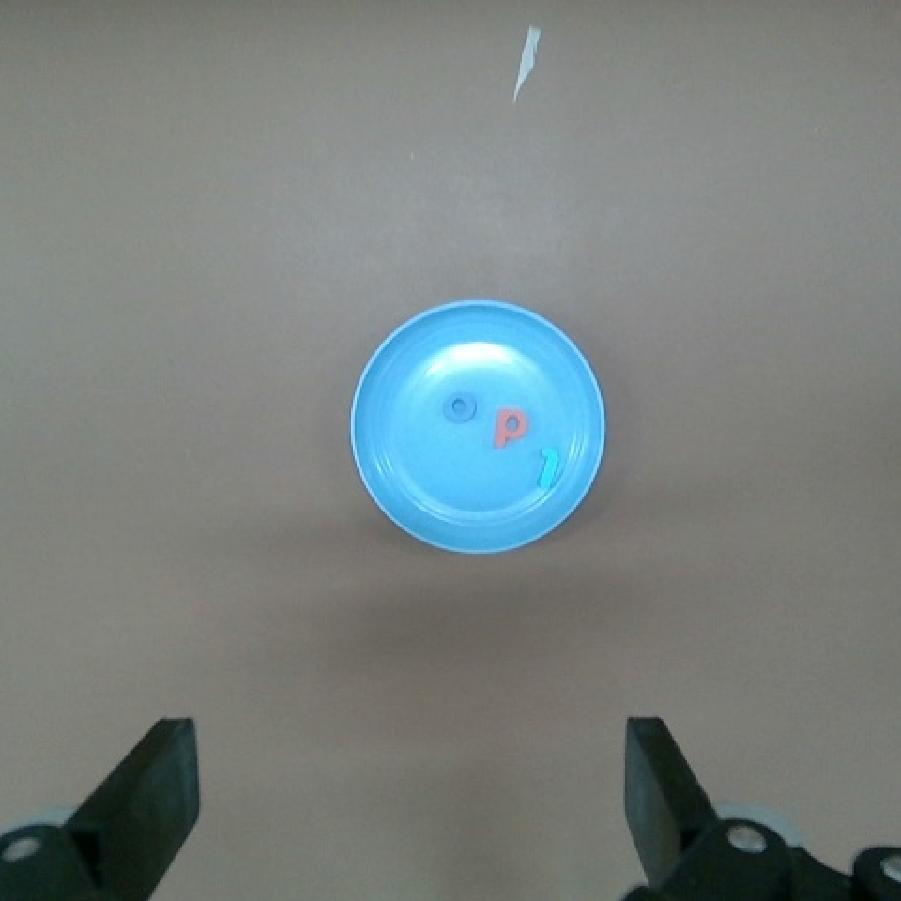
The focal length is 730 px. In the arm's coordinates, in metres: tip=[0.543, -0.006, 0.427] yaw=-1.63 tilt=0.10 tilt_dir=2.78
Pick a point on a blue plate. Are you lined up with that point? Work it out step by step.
Blue plate: pixel (477, 417)
Going straight down, the gripper lands at: (462, 440)
Gap right in the image ~ 0.013 m
Gap up in the image ~ 0.019 m
Image right, in the arm's axes = (cos(yaw), sin(yaw)) = (cos(-1.63), sin(-1.63)) = (-0.059, -0.998)
Image up, in the arm's axes = (-sin(yaw), cos(yaw)) = (0.998, -0.059)
Move = gap right * image right + gap up * image up = 0.013 * (-0.059, -0.998) + 0.019 * (0.998, -0.059) = (0.018, -0.014) m
Goal = tip + move = (0.543, -0.006) + (0.018, -0.014) = (0.561, -0.020) m
Distance to move = sqrt(0.018**2 + (-0.014)**2) = 0.023 m
Lined up (within 0.02 m)? 0.023 >= 0.02, so no
